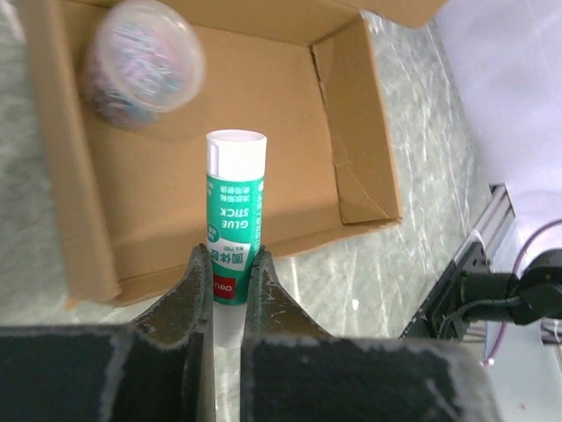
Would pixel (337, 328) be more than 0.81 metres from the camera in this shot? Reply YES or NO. NO
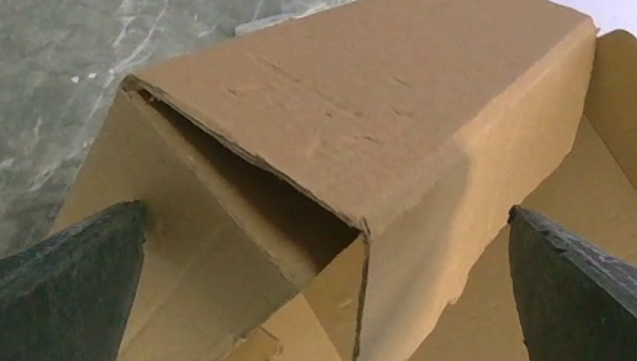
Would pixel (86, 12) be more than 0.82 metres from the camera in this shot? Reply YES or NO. NO
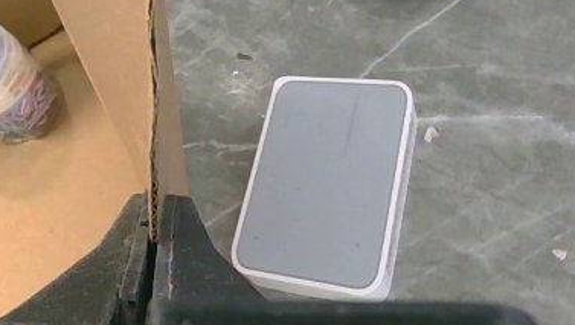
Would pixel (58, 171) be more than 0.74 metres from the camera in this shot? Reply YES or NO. NO
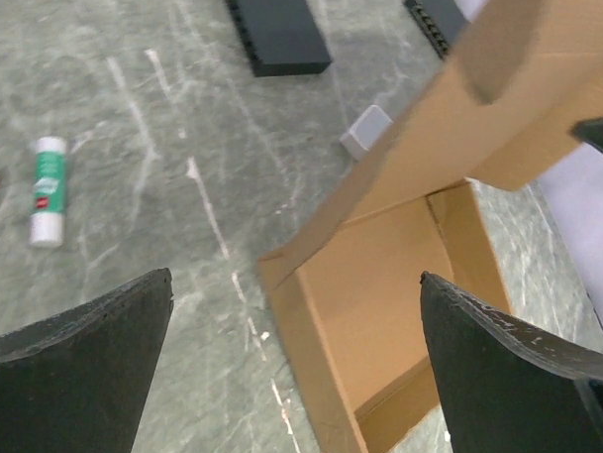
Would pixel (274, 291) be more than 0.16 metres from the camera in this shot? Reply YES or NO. YES
